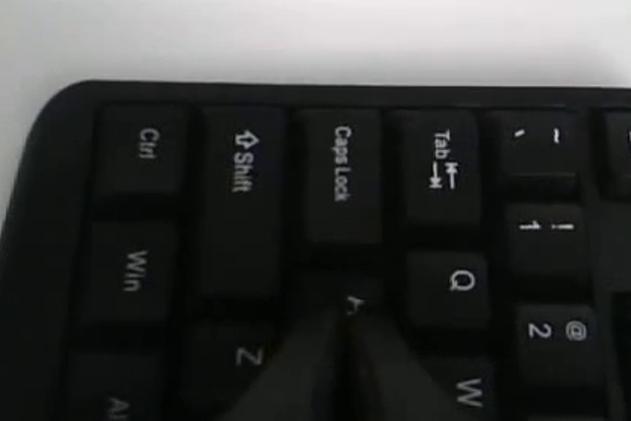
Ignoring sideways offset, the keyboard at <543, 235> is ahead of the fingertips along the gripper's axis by 25 mm.
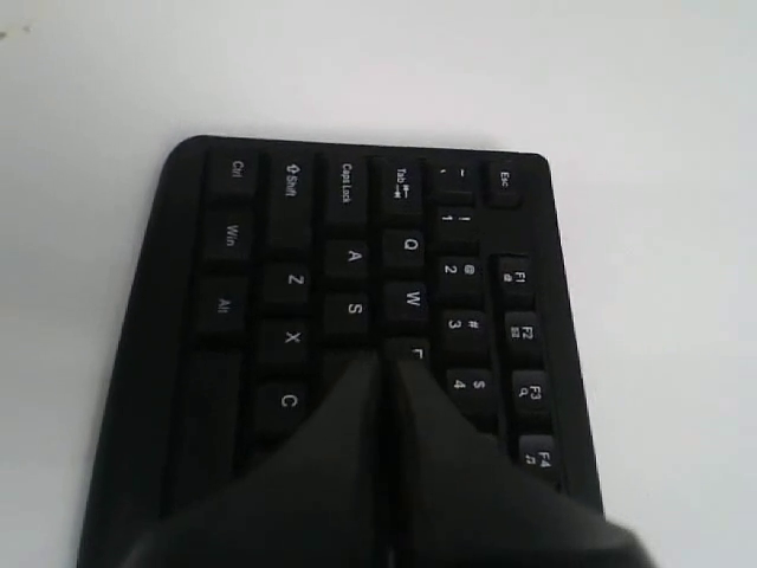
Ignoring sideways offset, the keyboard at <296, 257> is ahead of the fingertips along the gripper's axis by 80 mm.
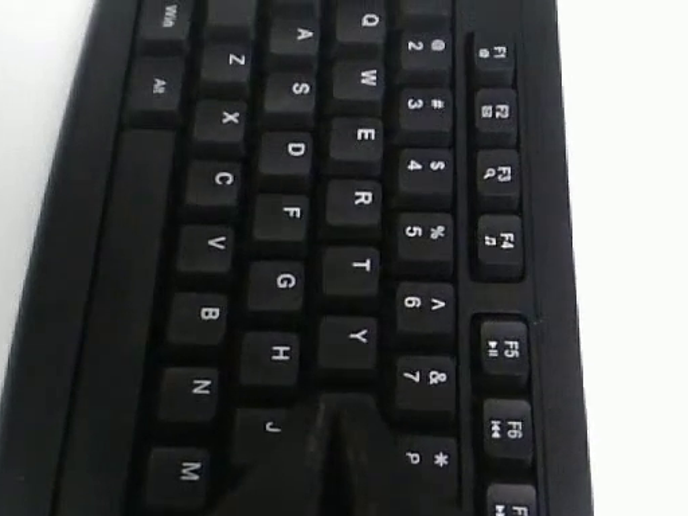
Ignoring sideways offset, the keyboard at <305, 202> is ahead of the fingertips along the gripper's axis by 73 mm.
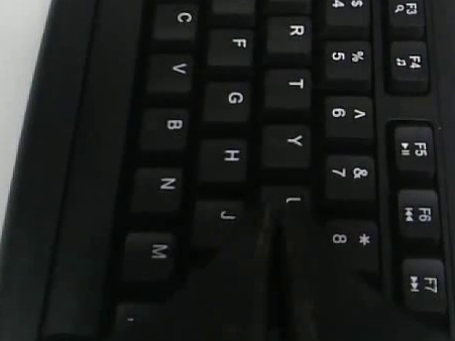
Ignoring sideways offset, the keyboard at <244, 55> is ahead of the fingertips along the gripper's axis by 58 mm.
